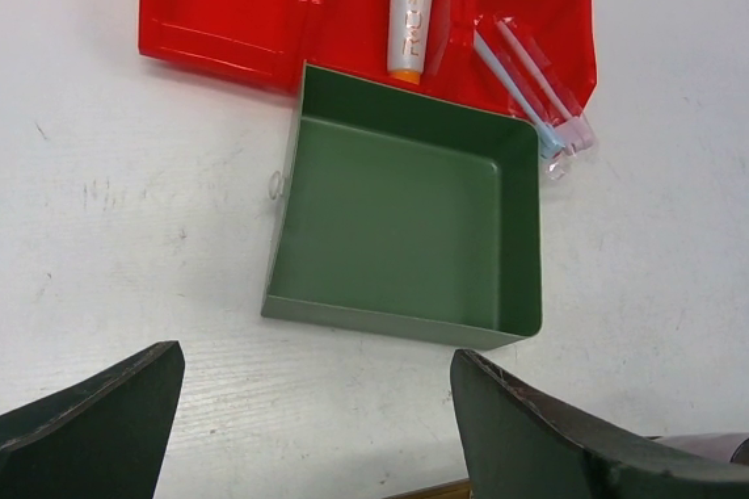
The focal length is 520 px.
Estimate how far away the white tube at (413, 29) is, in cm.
43.8
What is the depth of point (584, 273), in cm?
45.8
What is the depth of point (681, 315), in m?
0.468
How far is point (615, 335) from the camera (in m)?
0.447
